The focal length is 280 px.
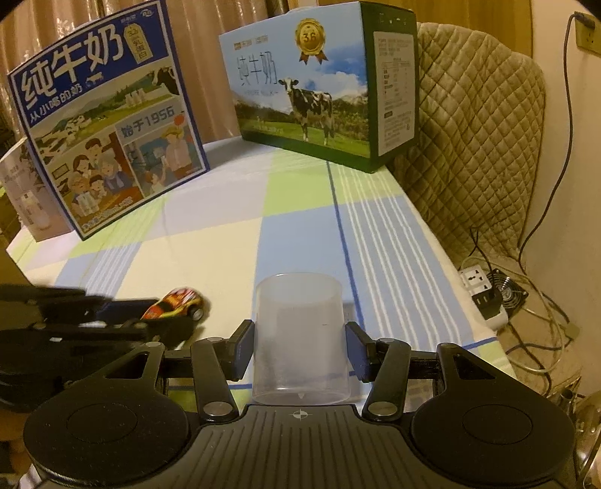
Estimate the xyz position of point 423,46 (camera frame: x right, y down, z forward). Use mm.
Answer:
(213, -365, 343)

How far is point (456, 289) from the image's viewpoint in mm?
188

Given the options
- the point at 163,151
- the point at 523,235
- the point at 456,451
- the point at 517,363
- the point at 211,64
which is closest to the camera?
the point at 456,451

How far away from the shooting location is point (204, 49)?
0.973 m

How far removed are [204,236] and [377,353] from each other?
9.01 inches

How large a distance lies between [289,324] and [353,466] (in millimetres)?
88

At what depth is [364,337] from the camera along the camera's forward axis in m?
0.111

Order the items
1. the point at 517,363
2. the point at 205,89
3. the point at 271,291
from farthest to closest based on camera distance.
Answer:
the point at 205,89 → the point at 517,363 → the point at 271,291

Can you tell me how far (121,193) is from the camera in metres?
0.330

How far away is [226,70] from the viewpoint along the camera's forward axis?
38.0 centimetres

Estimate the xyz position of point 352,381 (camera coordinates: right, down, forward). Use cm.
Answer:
(2.8, 6.4, 13.9)

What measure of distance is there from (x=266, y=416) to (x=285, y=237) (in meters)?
0.211

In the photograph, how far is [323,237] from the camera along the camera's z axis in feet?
0.824

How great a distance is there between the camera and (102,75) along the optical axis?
0.225 metres

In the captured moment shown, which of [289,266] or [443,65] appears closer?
[289,266]

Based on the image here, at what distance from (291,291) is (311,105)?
27.2 cm

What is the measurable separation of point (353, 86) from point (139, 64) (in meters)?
0.266

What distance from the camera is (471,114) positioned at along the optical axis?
415 mm

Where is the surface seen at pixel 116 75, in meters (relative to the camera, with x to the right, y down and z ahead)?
(-0.229, -0.230, 0.238)

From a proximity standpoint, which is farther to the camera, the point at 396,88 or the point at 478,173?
the point at 478,173

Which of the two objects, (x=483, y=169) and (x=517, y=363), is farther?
(x=483, y=169)

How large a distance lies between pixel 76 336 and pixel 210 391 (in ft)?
0.291

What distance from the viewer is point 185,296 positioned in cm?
19.2
